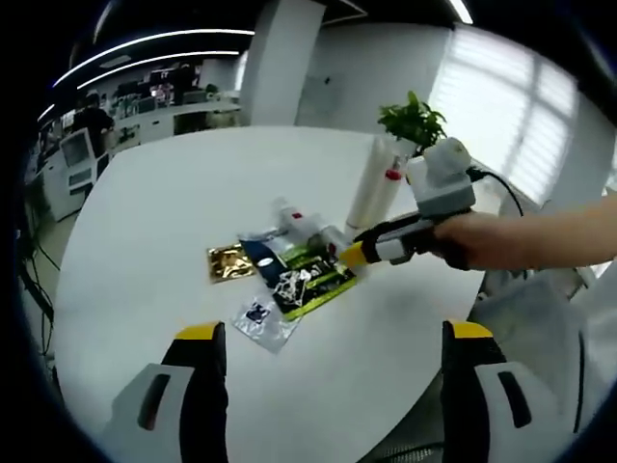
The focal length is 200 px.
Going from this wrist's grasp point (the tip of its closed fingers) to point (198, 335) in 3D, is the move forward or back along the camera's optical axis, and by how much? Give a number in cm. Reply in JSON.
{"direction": "back", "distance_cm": 4.6}

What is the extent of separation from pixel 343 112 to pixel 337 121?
17.2 centimetres

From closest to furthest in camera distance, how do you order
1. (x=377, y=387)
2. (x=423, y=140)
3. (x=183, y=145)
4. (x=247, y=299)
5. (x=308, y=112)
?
(x=377, y=387) < (x=247, y=299) < (x=183, y=145) < (x=423, y=140) < (x=308, y=112)

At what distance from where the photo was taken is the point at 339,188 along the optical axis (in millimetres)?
511

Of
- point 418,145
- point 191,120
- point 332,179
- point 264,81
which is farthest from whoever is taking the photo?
point 191,120

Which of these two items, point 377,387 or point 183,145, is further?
point 183,145

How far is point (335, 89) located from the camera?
250.9 centimetres

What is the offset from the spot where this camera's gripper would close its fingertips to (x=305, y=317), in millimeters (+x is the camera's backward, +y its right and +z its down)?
(-100, -24, 43)

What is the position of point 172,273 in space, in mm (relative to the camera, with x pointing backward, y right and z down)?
(-213, -211, 48)

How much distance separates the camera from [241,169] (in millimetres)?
486

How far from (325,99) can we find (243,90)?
128.5 centimetres

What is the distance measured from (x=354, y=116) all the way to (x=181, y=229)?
288.5 centimetres

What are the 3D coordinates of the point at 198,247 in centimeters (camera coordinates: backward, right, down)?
(-26.0, -19.4, 1.5)

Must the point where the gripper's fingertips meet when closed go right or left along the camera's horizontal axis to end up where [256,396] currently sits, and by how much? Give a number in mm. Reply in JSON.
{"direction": "left", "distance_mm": 65}

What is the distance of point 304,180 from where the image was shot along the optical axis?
0.50 meters

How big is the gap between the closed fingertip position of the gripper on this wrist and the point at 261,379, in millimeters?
112

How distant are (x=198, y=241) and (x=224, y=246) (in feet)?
0.15

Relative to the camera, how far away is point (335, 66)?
2336mm

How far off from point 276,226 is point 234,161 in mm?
325

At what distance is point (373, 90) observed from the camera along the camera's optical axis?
216.3 centimetres

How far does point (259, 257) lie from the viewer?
275mm

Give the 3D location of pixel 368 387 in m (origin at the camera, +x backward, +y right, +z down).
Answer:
(-0.171, 0.043, 0.158)

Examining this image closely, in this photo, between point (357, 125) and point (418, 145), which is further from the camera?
point (357, 125)

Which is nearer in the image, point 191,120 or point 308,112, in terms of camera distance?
point 191,120

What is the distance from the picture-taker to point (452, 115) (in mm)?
1652

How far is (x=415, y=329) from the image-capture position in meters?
0.24

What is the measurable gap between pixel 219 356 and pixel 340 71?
341.2cm
